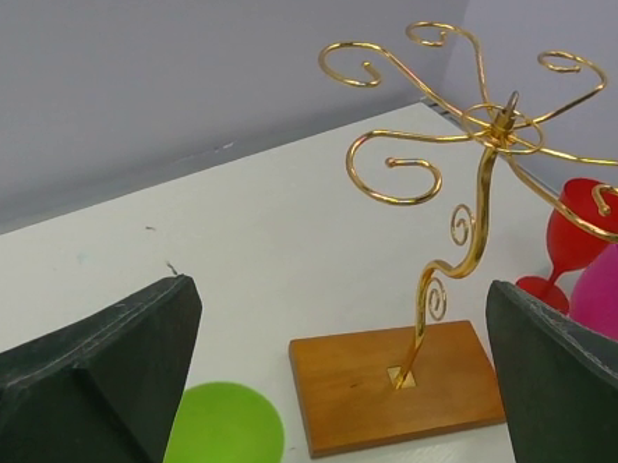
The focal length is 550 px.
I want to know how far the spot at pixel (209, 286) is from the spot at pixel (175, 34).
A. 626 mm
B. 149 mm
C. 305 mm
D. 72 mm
C
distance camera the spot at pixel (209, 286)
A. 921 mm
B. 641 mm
B
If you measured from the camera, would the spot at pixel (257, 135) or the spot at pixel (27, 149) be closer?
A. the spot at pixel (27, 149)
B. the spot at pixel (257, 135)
A
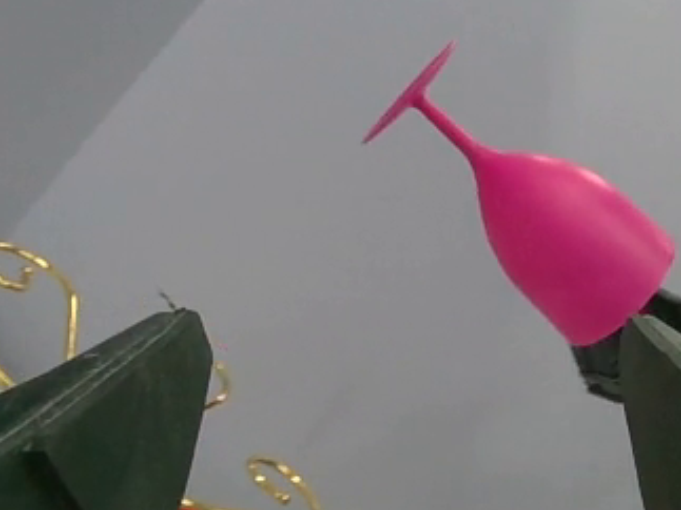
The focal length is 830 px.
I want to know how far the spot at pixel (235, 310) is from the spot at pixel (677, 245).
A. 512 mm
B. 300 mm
A
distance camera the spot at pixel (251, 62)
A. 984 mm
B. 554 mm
A
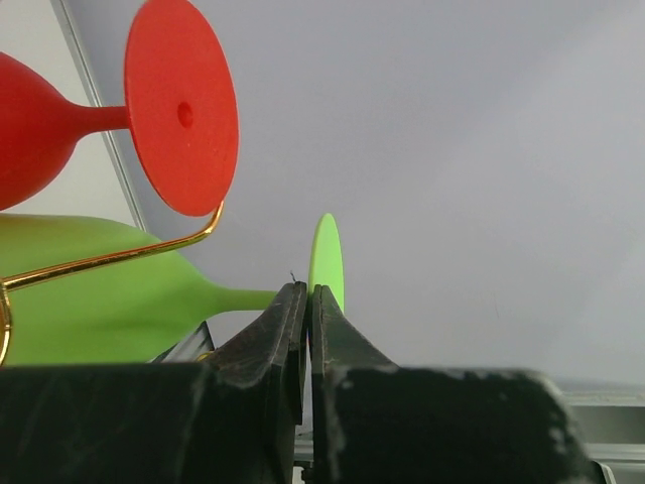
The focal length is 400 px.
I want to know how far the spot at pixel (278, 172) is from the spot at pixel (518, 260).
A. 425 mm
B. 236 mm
A
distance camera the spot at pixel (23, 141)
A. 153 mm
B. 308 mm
A
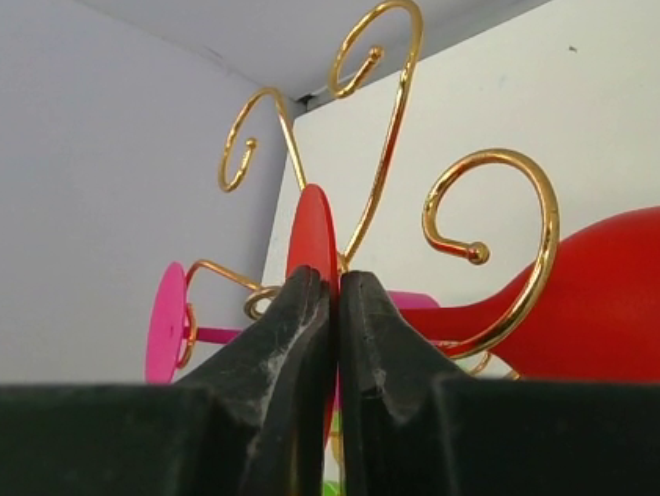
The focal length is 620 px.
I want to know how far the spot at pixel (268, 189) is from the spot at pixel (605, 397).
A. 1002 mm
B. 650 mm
A
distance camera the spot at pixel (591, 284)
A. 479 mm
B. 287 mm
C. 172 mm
C
